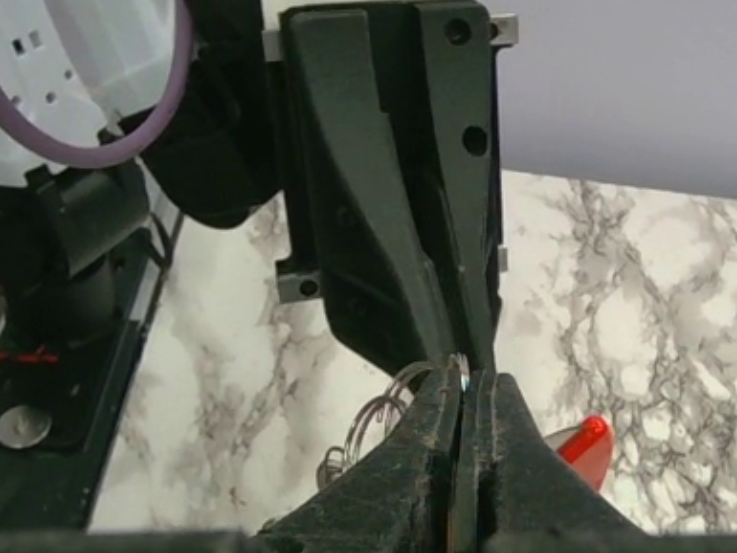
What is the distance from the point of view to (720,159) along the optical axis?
80.8 centimetres

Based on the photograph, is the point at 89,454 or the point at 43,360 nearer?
the point at 89,454

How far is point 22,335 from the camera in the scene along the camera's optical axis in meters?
0.56

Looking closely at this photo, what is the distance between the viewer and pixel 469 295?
0.721 feet

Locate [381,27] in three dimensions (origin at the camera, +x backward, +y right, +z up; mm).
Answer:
(-243, 5, 72)

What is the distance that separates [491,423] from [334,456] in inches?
17.00

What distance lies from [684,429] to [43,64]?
0.46 m

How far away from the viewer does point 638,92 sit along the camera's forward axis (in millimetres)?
764

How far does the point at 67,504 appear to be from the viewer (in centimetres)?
49.8

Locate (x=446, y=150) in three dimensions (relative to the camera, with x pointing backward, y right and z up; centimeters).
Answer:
(-23.5, 2.3, 3.6)

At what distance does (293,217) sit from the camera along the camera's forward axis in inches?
11.10

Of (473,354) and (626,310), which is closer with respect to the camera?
(473,354)

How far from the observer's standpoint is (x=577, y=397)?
0.59m

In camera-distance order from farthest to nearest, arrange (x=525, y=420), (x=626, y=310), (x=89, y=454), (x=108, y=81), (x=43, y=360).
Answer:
(x=626, y=310) → (x=43, y=360) → (x=89, y=454) → (x=108, y=81) → (x=525, y=420)

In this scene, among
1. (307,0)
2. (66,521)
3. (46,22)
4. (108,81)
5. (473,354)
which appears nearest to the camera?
(473,354)

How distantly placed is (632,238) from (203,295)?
14.57 inches

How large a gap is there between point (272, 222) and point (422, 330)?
1.601 ft

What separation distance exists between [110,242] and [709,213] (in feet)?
1.78

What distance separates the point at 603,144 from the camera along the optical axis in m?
0.81

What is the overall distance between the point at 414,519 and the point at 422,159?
17.0 centimetres

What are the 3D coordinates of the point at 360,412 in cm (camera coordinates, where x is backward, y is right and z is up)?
(-55.5, -0.3, -9.0)

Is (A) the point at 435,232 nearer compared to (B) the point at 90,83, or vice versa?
(A) the point at 435,232

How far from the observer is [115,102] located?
379 mm
